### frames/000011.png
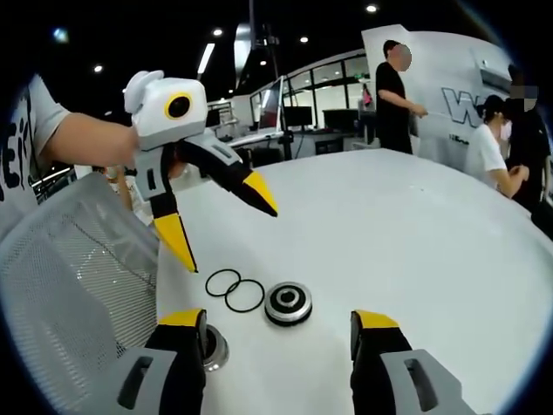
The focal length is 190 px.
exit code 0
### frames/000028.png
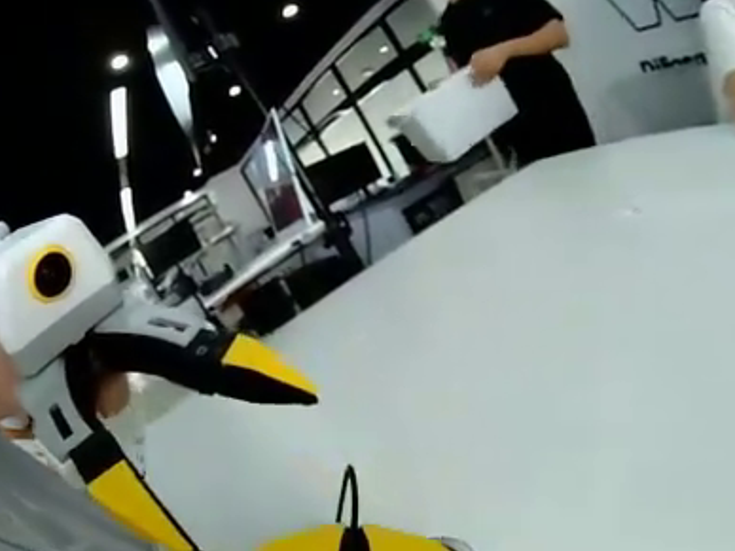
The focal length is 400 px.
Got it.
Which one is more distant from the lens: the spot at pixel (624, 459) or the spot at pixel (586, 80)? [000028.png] The spot at pixel (586, 80)
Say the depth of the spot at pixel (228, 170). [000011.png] ~17.1 cm
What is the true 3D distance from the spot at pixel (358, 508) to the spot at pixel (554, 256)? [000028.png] ~29.9 cm
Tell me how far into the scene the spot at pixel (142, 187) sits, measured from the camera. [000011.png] ~12.8 cm
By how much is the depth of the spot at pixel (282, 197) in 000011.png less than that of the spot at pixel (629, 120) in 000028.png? 89.4 cm
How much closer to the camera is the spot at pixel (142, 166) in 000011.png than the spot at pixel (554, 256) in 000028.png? 23.7 cm
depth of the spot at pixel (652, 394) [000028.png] ~16.2 cm
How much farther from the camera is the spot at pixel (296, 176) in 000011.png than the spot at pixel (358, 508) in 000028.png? 28.5 cm
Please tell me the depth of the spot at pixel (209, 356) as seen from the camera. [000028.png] ~16.0 cm
